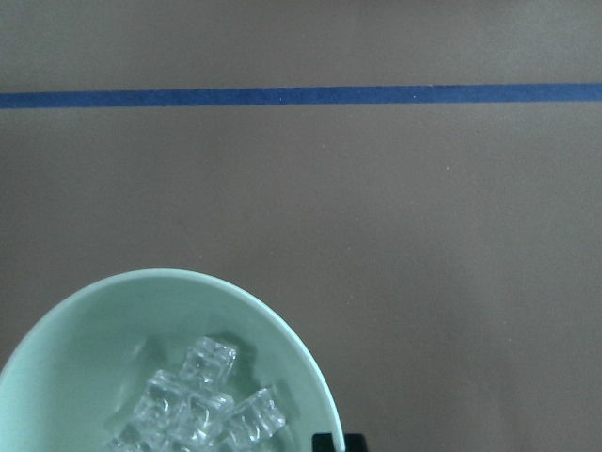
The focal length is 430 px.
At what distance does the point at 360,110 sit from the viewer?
0.23m

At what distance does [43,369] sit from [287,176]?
0.455ft

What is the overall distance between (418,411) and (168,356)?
11.6 centimetres

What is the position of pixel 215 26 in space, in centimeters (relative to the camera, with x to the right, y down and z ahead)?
(-5.0, -11.5, 25.3)

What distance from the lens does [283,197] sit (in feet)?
0.74

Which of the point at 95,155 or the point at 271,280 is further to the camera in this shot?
the point at 95,155

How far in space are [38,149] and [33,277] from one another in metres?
0.07

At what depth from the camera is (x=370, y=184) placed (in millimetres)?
223

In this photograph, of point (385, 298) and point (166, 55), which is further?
point (166, 55)

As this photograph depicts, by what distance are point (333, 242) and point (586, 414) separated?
0.445 feet

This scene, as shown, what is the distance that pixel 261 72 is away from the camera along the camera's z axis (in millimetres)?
243

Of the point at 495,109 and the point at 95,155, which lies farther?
the point at 95,155

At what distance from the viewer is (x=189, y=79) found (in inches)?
9.77

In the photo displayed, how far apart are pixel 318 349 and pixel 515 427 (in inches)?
3.69

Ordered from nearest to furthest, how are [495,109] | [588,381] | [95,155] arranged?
1. [588,381]
2. [495,109]
3. [95,155]

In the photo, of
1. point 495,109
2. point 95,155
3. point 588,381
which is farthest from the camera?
point 95,155

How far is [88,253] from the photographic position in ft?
0.77

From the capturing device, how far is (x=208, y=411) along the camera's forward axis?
0.19m

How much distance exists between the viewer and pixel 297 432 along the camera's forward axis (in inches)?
7.58

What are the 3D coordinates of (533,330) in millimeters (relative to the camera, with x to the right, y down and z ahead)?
(107, 48, 200)

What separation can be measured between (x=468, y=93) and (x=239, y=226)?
0.14 m

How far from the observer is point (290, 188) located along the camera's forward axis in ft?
0.75

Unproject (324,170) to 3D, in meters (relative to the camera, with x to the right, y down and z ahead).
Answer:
(0.012, -0.028, 0.227)
